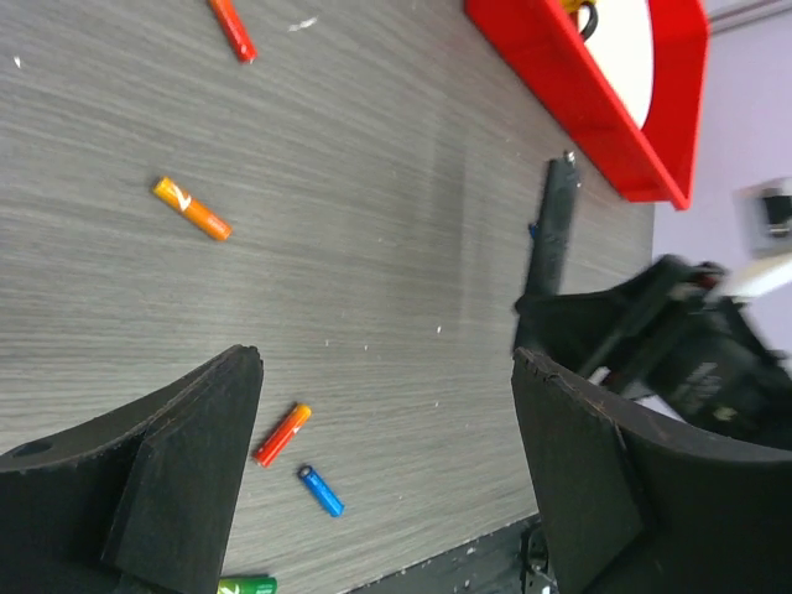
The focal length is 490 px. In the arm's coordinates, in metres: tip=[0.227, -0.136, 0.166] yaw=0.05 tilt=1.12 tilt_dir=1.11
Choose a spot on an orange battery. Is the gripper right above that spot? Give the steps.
Orange battery: at (166, 191)
Where the gripper would land: (185, 339)
Gap right in the image ≈ -0.014 m
Gap up in the image ≈ 0.075 m
Image right, in the arm's axes = (cos(yaw), sin(yaw)) = (cos(0.05), sin(0.05)) = (0.999, 0.050)
Image up, in the arm's axes = (-sin(yaw), cos(yaw)) = (-0.050, 0.999)
Move = gap right × image right + gap up × image up = -0.014 × (0.999, 0.050) + 0.075 × (-0.050, 0.999) = (-0.018, 0.074) m
New position = tip + move = (0.227, -0.136) + (-0.018, 0.074) = (0.209, -0.062) m
Distance to move = √((-0.018)² + 0.074²) = 0.076 m
Lined up (within 0.02 m)? 0.076 ≥ 0.02, so no
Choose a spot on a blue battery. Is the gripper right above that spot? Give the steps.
Blue battery: at (314, 483)
Where the gripper would land: (185, 339)
Gap right in the image ≈ 0.079 m
Gap up in the image ≈ -0.093 m
Image right, in the arm's axes = (cos(yaw), sin(yaw)) = (cos(0.05), sin(0.05)) = (0.999, 0.050)
Image up, in the arm's axes = (-sin(yaw), cos(yaw)) = (-0.050, 0.999)
Move = gap right × image right + gap up × image up = 0.079 × (0.999, 0.050) + (-0.093) × (-0.050, 0.999) = (0.084, -0.089) m
New position = tip + move = (0.227, -0.136) + (0.084, -0.089) = (0.311, -0.225) m
Distance to move = √(0.084² + (-0.089)²) = 0.122 m
Lined up (within 0.02 m)? 0.122 ≥ 0.02, so no
